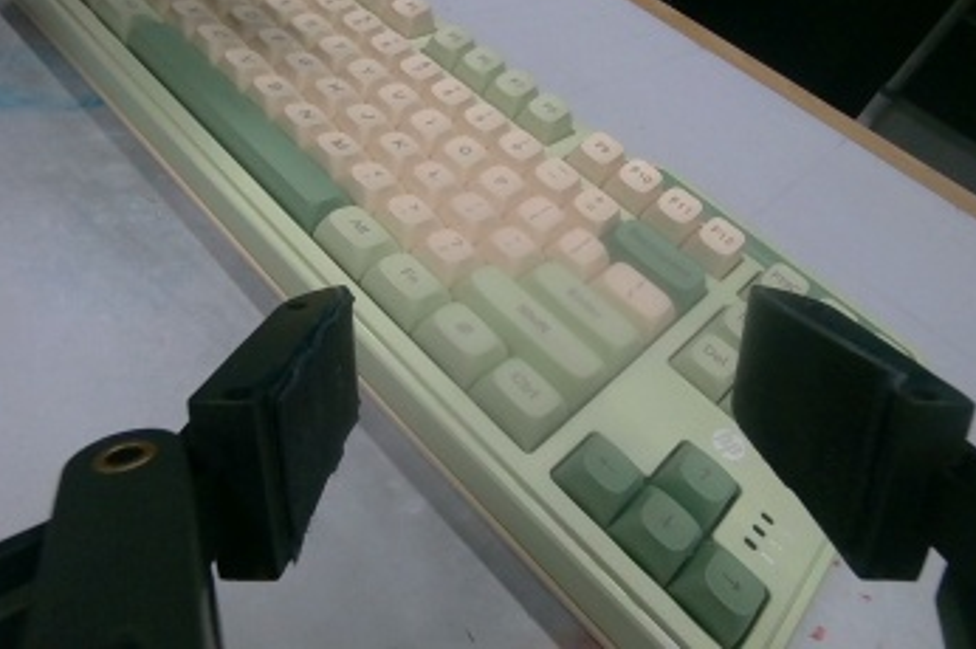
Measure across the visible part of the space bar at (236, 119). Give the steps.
Physical size ≈ 1.7 cm
Opposite edges: (218, 138), (252, 104)
Size in pixels = √((252 - 218)² + (138 - 104)²) = 48 px
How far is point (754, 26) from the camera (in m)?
1.667
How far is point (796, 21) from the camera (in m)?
1.571
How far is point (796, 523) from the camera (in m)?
0.162
